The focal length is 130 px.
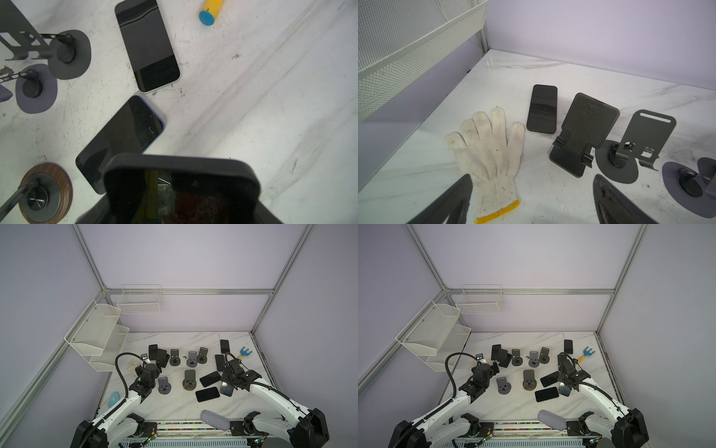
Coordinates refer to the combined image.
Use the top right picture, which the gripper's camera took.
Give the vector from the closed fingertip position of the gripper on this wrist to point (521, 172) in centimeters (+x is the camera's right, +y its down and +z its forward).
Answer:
(-2.5, 6.2, 15.1)

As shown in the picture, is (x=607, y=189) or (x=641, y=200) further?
(x=641, y=200)

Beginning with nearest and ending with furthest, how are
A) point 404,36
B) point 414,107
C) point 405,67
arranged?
1. point 405,67
2. point 404,36
3. point 414,107

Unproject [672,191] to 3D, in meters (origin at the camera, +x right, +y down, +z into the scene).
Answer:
(0.257, 0.141, 0.233)

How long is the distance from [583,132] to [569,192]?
106mm

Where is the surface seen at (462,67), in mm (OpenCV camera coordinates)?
(-252, -142, 440)

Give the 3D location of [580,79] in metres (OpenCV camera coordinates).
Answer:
(0.152, -0.095, 0.418)

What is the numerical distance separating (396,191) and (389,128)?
5.29 inches

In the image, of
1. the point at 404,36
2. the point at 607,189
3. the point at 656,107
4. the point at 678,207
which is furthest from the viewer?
the point at 656,107

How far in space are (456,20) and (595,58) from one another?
1.461 ft

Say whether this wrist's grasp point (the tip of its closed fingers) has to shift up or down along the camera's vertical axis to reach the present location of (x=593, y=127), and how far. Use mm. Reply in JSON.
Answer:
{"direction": "up", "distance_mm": 24}

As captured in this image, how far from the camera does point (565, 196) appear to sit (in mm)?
224

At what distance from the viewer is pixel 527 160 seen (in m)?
0.260

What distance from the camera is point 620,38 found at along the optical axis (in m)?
0.406

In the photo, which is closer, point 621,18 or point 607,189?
point 607,189

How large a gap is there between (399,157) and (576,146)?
13.91 inches

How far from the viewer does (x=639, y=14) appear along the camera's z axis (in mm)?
354

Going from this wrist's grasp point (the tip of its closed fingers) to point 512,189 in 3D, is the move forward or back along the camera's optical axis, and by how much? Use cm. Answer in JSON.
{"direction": "forward", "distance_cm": 12.5}

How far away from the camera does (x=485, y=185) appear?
224 millimetres

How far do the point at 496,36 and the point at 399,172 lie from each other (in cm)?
49.2

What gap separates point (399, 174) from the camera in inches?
9.34

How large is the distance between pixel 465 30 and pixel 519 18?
0.896 ft

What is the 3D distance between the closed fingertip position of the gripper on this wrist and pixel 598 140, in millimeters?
153

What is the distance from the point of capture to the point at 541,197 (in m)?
0.222

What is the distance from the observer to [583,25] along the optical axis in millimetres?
407

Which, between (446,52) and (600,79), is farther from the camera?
(600,79)

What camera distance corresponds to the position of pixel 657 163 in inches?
10.40
